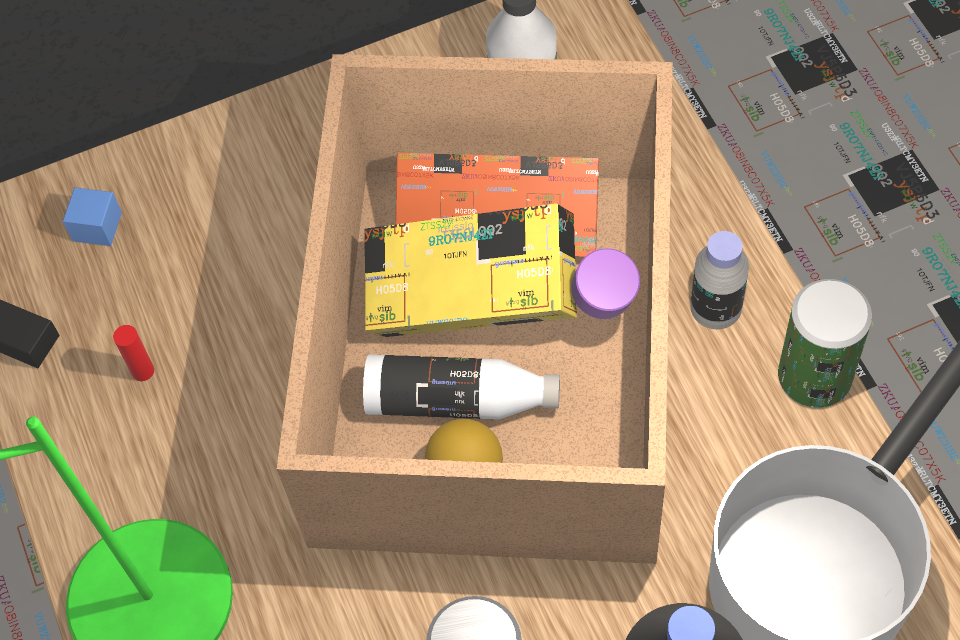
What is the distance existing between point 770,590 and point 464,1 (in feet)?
2.67

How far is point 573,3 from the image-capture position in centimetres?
173.8

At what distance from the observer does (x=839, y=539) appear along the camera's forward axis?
1444 millimetres

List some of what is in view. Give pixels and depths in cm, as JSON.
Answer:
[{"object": "pot", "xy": [827, 536], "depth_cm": 144.6}, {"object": "bottle", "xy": [719, 281], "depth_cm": 148.1}]

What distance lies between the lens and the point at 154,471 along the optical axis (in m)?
1.51

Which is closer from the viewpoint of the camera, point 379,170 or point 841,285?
point 841,285

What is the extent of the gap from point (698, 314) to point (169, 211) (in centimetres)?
51.7

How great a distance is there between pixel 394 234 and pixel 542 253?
14.6cm

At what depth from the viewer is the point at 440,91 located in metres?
1.53

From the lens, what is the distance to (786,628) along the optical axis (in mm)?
1410

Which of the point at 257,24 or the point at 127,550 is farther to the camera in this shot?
the point at 257,24

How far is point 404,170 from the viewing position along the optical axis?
1.56 m

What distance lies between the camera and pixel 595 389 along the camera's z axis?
5.003 ft

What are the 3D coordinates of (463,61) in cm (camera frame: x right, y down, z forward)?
(-1.5, -22.8, 149.9)

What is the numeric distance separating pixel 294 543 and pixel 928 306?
116.0 centimetres

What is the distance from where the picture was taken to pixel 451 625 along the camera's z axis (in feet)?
4.32

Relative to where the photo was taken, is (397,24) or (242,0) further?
(397,24)

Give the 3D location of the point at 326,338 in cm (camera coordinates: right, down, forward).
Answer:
(-13.1, 1.6, 145.2)
